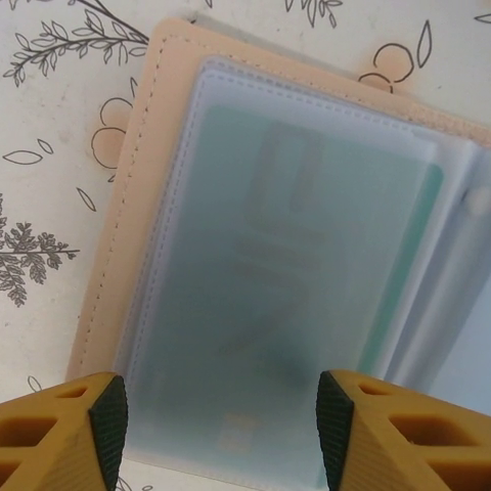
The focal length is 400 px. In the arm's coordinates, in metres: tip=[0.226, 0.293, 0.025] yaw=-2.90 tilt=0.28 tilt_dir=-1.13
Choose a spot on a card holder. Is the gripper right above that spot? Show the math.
Card holder: at (147, 184)
Spot straight below the gripper: (223, 377)
Error right in the image ≈ -0.017 m
Error up in the image ≈ 0.047 m
Image right, in the arm's axes = (cos(yaw), sin(yaw)) = (cos(-2.90), sin(-2.90)) = (-0.971, -0.239)
Image up, in the arm's axes = (-sin(yaw), cos(yaw)) = (0.239, -0.971)
Move = error right × image right + error up × image up = -0.017 × (-0.971, -0.239) + 0.047 × (0.239, -0.971) = (0.028, -0.042) m
Target = tip + move = (0.226, 0.293) + (0.028, -0.042) = (0.254, 0.251) m
Length of the move = √(0.028² + (-0.042)²) = 0.050 m
Lined up (within 0.02 m)? 0.050 ≥ 0.02, so no
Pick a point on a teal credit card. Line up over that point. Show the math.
Teal credit card: at (301, 266)
Spot straight below the gripper: (223, 377)
Error right in the image ≈ 0.018 m
Error up in the image ≈ 0.028 m
Image right, in the arm's axes = (cos(yaw), sin(yaw)) = (cos(-2.90), sin(-2.90)) = (-0.971, -0.239)
Image up, in the arm's axes = (-sin(yaw), cos(yaw)) = (0.239, -0.971)
Move = error right × image right + error up × image up = 0.018 × (-0.971, -0.239) + 0.028 × (0.239, -0.971) = (-0.011, -0.031) m
Target = tip + move = (0.226, 0.293) + (-0.011, -0.031) = (0.215, 0.262) m
Length of the move = √((-0.011)² + (-0.031)²) = 0.033 m
Lined up before the move (within 0.02 m)? 0.033 ≥ 0.02, so no
